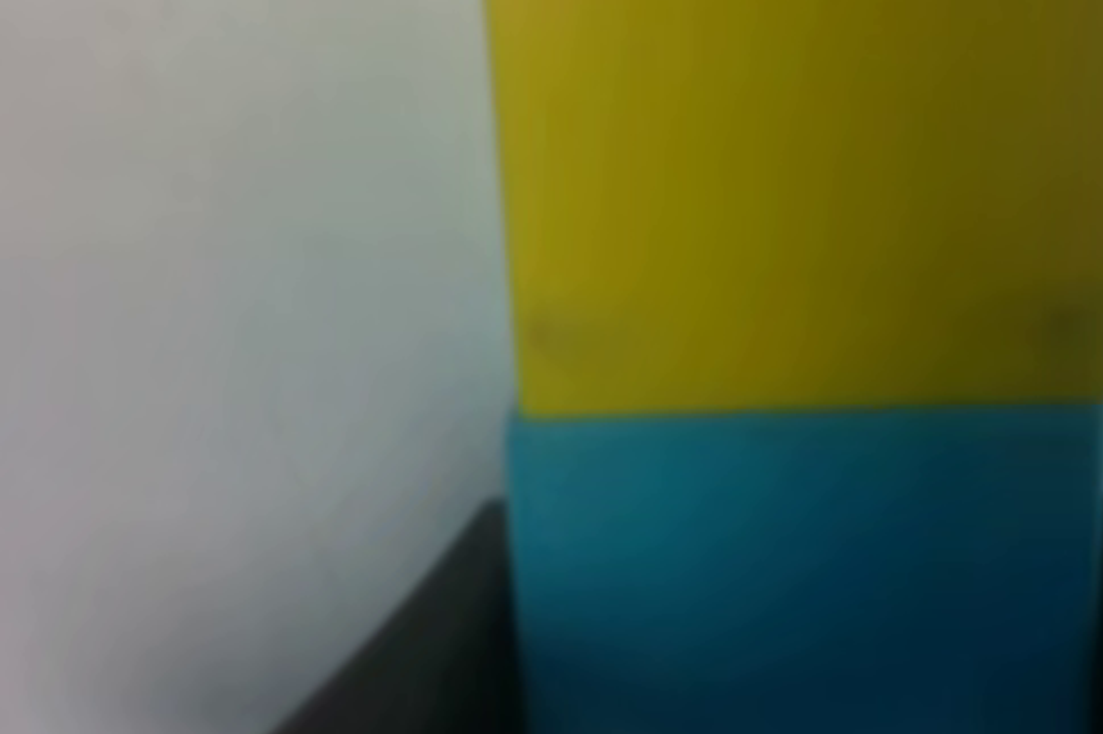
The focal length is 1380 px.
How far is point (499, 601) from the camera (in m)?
0.106
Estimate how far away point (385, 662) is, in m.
0.103
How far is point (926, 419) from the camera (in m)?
0.098
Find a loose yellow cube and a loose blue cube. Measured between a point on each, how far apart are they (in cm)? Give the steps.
Loose yellow cube: at (819, 87), depth ≈ 9.1 cm
Loose blue cube: at (808, 589), depth ≈ 10.2 cm
Offset in the image plane ≈ 3.6 cm
Depth offset = 10.2 - 9.1 = 1.1 cm
Distance = sqrt(offset in the image plane^2 + depth offset^2) = sqrt(3.6^2 + 1.1^2) = 3.8 cm
